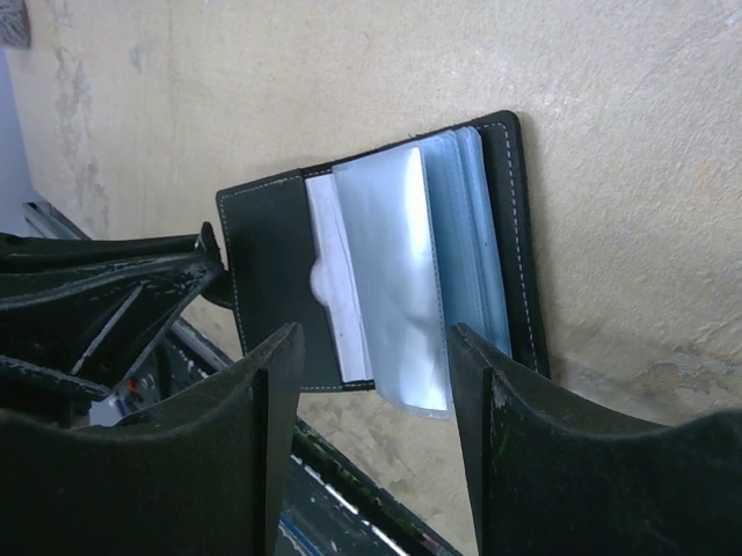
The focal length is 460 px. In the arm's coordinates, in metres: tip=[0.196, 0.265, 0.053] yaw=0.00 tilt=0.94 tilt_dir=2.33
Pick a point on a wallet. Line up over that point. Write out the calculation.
Wallet: at (398, 242)
Spot straight below the gripper: (414, 317)
Gap right in the image: about -0.006 m
Gap up in the image: about 0.026 m
Image right, in the arm's axes = (cos(yaw), sin(yaw)) = (cos(0.00), sin(0.00)) = (1.000, 0.000)
Image up, in the arm's axes = (-sin(yaw), cos(yaw)) = (0.000, 1.000)
Move = gap right * image right + gap up * image up = -0.006 * (1.000, 0.000) + 0.026 * (0.000, 1.000) = (-0.006, 0.026) m
Goal = tip + move = (0.196, 0.265) + (-0.006, 0.026) = (0.190, 0.291) m
Length of the move = sqrt((-0.006)^2 + 0.026^2) = 0.027 m
Already lined up (within 0.02 m)? 0.027 >= 0.02, so no
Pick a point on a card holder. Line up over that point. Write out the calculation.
Card holder: at (263, 213)
Spot straight below the gripper: (414, 317)
Gap right in the image: about -0.091 m
Gap up in the image: about 0.030 m
Image right, in the arm's axes = (cos(yaw), sin(yaw)) = (cos(0.00), sin(0.00)) = (1.000, 0.000)
Image up, in the arm's axes = (-sin(yaw), cos(yaw)) = (0.000, 1.000)
Move = gap right * image right + gap up * image up = -0.091 * (1.000, 0.000) + 0.030 * (0.000, 1.000) = (-0.091, 0.030) m
Goal = tip + move = (0.196, 0.265) + (-0.091, 0.030) = (0.105, 0.295) m
Length of the move = sqrt((-0.091)^2 + 0.030^2) = 0.096 m
Already lined up (within 0.02 m)? 0.096 >= 0.02, so no
